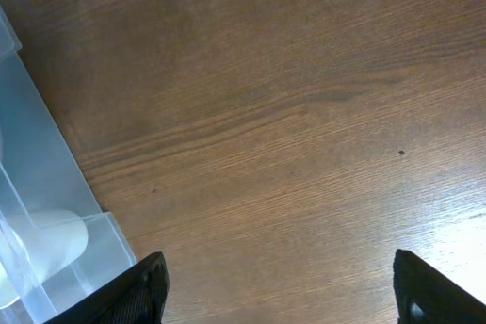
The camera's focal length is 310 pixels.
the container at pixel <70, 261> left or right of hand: left
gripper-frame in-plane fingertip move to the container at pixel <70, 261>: 21.3 cm to the left, 15.9 cm down
